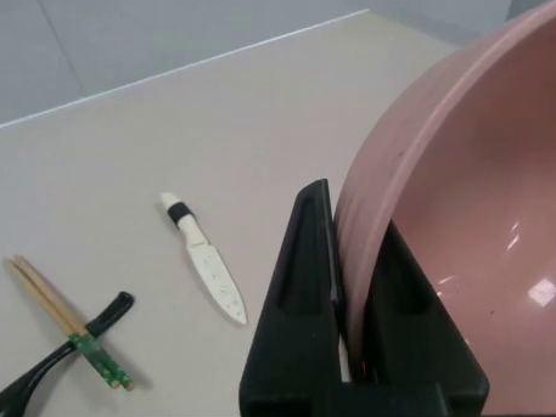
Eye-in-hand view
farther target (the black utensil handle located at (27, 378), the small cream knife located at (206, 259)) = the small cream knife
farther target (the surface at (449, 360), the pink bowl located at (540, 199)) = the pink bowl located at (540, 199)
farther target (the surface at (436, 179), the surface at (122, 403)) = the surface at (122, 403)
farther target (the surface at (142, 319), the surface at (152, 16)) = the surface at (152, 16)
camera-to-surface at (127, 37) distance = 67.4 centimetres
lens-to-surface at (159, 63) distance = 72.9 centimetres
